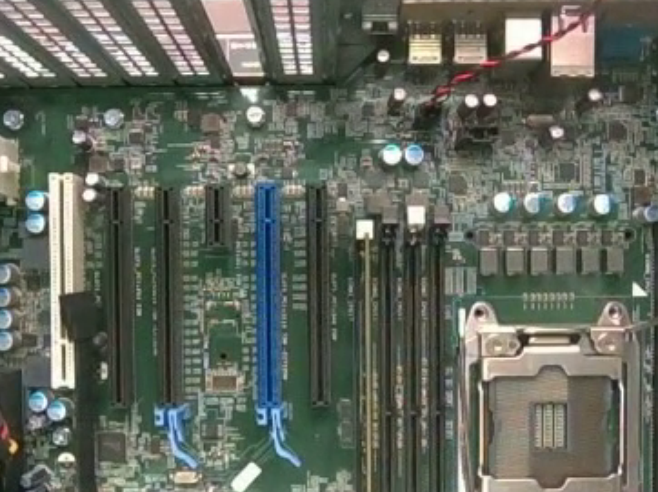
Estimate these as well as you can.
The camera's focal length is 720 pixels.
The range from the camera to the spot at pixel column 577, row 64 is 27.4 cm.
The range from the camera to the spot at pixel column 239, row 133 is 30.2 cm.
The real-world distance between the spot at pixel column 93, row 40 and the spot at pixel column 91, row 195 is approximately 6.5 cm.
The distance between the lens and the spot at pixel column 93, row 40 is 24.9 cm.
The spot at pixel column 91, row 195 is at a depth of 28.8 cm.
